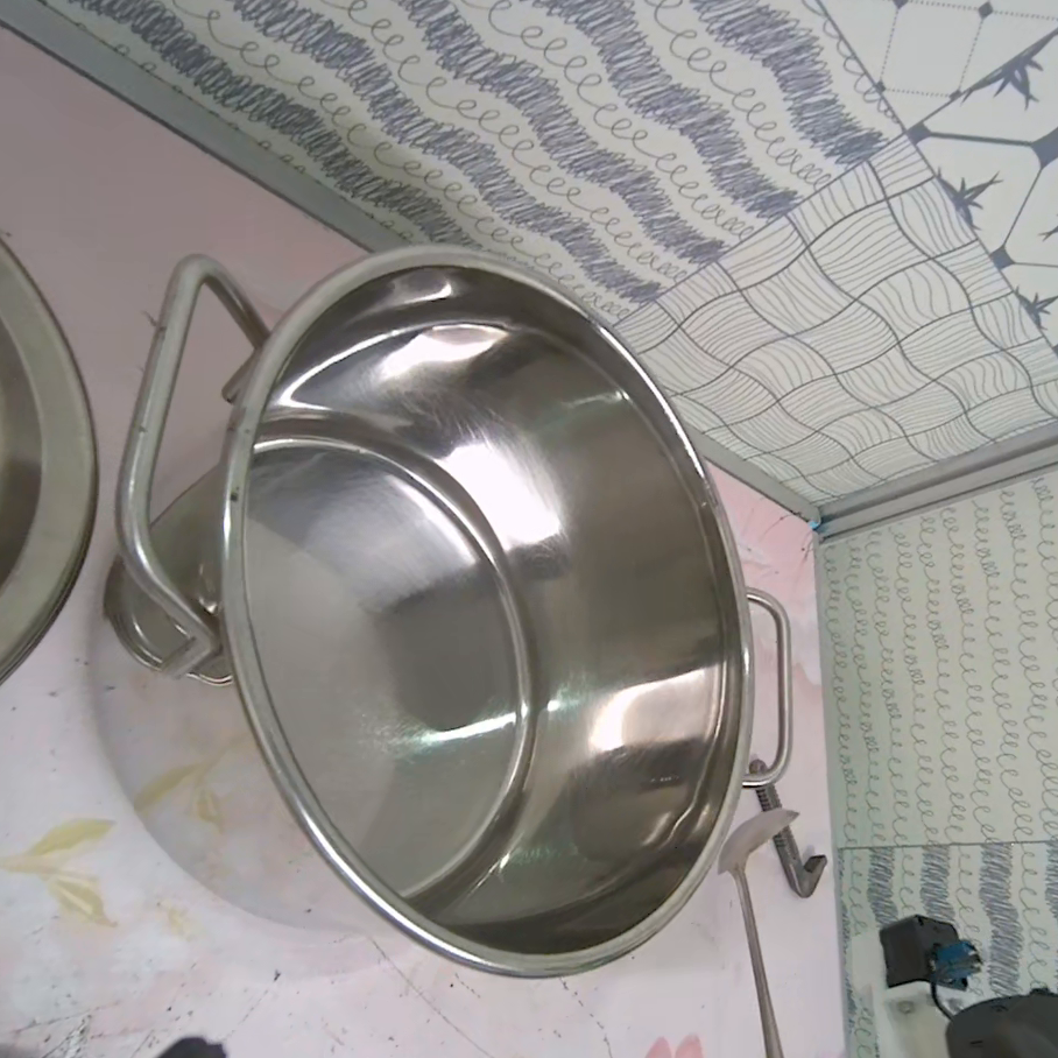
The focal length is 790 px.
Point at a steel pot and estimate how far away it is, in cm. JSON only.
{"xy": [444, 568], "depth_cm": 47.6}
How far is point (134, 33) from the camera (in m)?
0.40
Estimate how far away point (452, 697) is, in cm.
46.5
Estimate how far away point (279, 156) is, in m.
0.47
